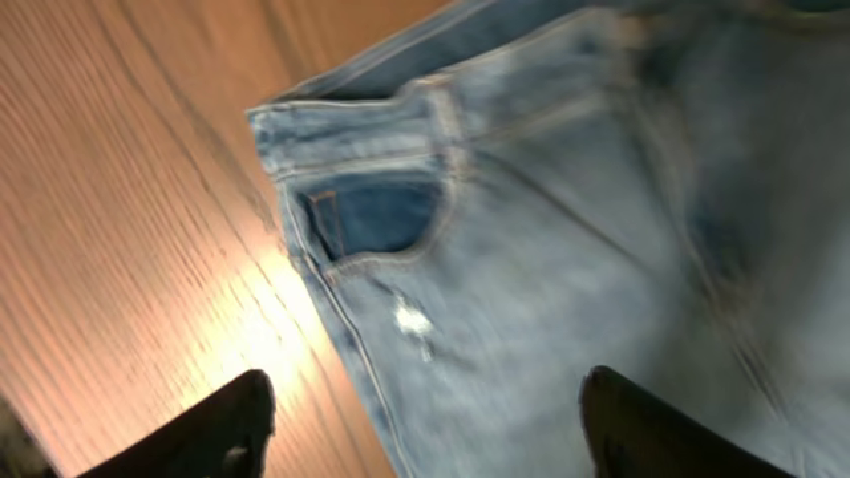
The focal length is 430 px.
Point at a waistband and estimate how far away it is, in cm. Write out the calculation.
Position in the image: (332, 124)
Edges: (254, 132), (623, 27)
Apparent size = √((623 − 254)² + (132 − 27)²) = 384 px
Actual size ≈ 21.1 cm
Depth = focal length × actual size / apparent size = 430 × 21.1 / 384 = 23.6 cm
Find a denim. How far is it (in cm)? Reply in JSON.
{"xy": [559, 173], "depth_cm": 24.5}
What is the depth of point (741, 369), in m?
0.264
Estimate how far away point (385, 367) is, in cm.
26.5
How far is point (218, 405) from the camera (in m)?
0.074
